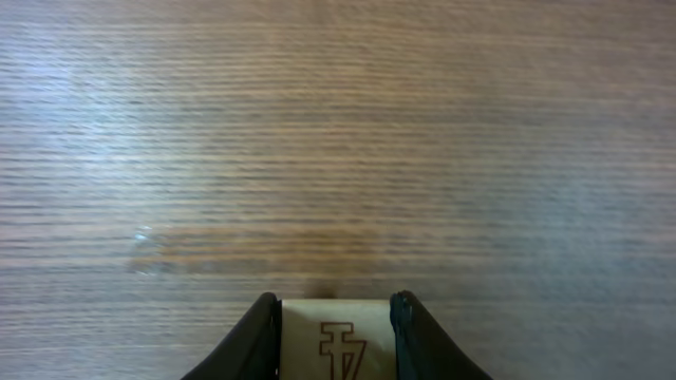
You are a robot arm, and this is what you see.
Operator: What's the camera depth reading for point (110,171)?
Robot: 4.9 in
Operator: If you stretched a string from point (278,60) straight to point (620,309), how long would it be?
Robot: 6.6 in
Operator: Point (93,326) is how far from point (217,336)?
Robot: 1.8 in
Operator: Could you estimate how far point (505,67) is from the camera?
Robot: 5.2 in
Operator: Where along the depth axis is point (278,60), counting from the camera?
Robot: 5.0 in
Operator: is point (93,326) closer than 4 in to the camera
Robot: No
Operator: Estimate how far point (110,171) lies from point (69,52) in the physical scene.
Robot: 1.8 in
